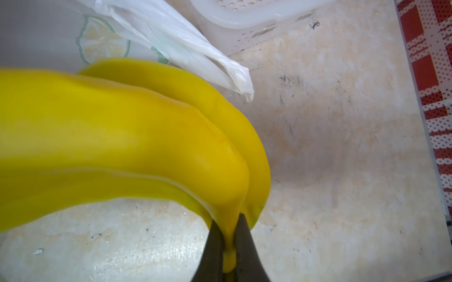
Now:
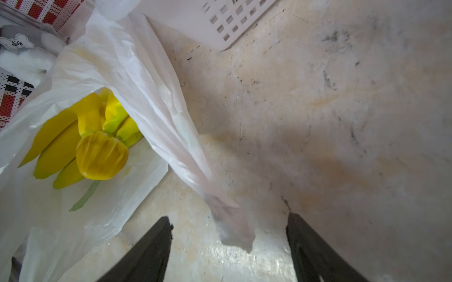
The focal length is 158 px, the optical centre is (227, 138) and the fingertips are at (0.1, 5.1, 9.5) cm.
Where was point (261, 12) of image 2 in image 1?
[251, 45]
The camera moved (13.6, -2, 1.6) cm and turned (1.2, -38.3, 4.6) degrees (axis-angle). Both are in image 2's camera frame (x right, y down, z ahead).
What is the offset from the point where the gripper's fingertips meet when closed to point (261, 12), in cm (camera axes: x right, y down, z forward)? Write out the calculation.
In image 1: (251, 45)
Lens distortion: small
Without the rotation = (251, 45) rotated by (-1.2, 38.3, -4.6) degrees = (381, 5)
Disparity in x = 381 - 261 = 120 px
Pixels from centre = 381 - 227 = 154 px
Depth = (focal length * move right - pixels from centre * move ahead) / disparity = (158 * 13.6 - 154 * 1.6) / 120 = (2148.8 - 246.4) / 120 = 1902.4 / 120 = 15.9 cm
Right of the camera ~ 3.4 cm
Down from the camera ~ -11.9 cm
From the fingertips = (right, down, depth) - fingertips = (3.4, -11.9, 15.9) - (0.1, 5.1, 9.5) = (3.3, -17.0, 6.4) cm
Between the fingers? no
